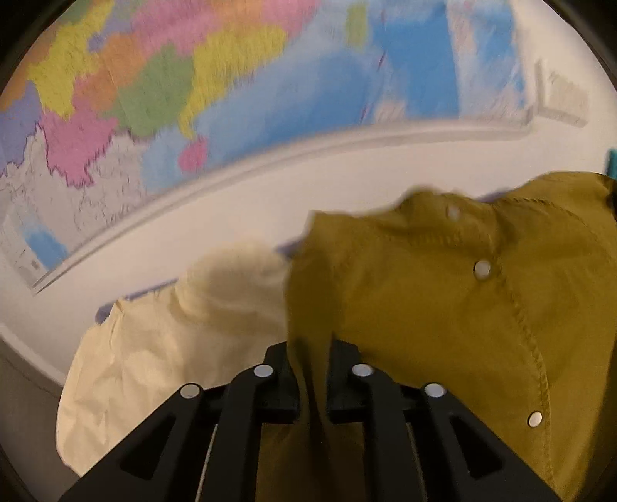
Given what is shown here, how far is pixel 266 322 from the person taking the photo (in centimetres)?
17.5

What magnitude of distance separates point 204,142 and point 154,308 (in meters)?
0.166

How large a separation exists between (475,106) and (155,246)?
39.8cm

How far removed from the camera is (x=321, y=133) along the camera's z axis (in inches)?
7.22

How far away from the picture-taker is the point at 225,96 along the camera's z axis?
0.146 meters

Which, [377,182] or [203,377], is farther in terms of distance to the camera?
[377,182]

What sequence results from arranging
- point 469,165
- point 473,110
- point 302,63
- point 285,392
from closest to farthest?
1. point 285,392
2. point 302,63
3. point 473,110
4. point 469,165

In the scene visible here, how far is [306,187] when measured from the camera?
0.720ft

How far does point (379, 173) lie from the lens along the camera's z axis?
220 mm

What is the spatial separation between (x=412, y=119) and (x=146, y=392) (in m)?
0.333

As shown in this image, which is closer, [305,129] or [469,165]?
[305,129]

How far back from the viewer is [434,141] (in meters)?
0.198

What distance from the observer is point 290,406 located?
0.221ft

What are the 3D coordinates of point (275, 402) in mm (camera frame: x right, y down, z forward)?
(-11, 48, 69)

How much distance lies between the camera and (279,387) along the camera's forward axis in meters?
0.075

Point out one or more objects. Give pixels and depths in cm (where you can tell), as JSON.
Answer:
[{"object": "olive-mustard button shirt", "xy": [444, 309]}, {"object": "cream garment", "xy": [174, 340]}, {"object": "coloured map", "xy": [231, 85], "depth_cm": 14.0}]

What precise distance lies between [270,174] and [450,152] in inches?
7.84

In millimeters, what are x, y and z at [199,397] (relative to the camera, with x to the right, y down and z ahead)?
(-36, 45, 62)
